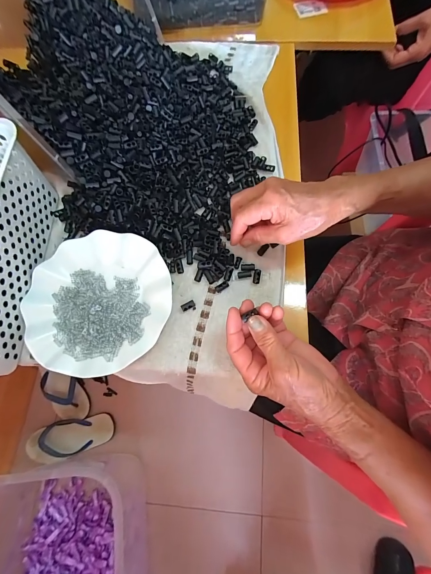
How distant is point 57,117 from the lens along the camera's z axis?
1.138ft

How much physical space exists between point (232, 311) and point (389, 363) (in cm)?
19.7

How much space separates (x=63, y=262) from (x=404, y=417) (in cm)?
46.2

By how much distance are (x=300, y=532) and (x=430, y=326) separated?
683 millimetres

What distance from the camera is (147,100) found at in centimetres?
39.7

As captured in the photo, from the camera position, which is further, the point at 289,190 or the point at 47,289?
the point at 47,289

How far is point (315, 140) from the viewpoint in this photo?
2.790 ft

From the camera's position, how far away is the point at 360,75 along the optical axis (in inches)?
22.92

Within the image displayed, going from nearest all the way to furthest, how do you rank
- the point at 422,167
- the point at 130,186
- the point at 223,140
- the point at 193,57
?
the point at 422,167 < the point at 130,186 < the point at 223,140 < the point at 193,57

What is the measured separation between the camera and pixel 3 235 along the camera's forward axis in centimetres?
30.2

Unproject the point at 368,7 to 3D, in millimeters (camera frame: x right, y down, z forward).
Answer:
(305, -558, 534)

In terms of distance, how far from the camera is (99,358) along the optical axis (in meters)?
0.317

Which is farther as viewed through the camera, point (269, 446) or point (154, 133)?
point (269, 446)

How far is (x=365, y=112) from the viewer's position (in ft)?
2.349

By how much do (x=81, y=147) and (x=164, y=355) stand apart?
11.62 inches

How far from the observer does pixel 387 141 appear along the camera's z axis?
2.019 ft

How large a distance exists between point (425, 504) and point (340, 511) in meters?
0.593

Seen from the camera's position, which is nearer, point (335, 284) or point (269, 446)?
point (335, 284)

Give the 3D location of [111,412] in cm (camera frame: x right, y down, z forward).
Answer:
(-29.4, 35.6, 75.7)

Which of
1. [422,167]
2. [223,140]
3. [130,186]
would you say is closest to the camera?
[422,167]

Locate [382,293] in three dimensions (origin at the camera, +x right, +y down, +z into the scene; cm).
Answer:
(22.8, 0.8, 36.4)

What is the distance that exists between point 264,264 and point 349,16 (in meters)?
0.585

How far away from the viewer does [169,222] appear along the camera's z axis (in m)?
0.373
